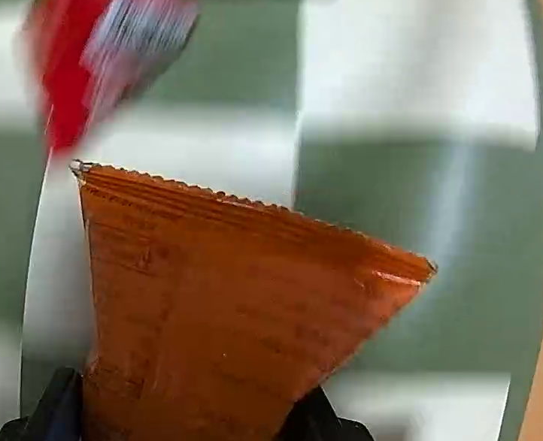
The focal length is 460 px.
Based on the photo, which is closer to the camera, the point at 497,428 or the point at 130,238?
the point at 130,238

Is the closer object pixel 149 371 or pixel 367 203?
pixel 149 371

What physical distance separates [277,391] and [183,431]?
2.4cm

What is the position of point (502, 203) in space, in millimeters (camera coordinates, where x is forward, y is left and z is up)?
(126, -69, 6)

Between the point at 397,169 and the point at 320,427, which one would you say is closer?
the point at 320,427

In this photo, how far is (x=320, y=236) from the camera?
0.08 meters

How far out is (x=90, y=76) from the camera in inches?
4.84

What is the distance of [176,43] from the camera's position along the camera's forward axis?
0.14 m

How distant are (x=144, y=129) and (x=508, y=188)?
11.2 cm

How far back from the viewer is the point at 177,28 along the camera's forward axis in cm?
13.2

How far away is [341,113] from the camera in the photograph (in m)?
0.13

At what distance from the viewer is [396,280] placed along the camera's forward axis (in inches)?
3.23

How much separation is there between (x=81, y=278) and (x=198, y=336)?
6.2 centimetres

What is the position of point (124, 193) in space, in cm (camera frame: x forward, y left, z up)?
(8.5, 2.8, 0.5)

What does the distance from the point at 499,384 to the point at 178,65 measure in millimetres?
140

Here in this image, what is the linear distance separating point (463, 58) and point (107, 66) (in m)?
0.11

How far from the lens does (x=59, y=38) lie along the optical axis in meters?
0.12

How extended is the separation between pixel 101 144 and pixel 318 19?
0.08 metres

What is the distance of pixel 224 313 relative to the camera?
87 mm

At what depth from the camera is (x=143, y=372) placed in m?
0.09

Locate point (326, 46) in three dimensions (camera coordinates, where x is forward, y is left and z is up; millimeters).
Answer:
(138, -19, 54)
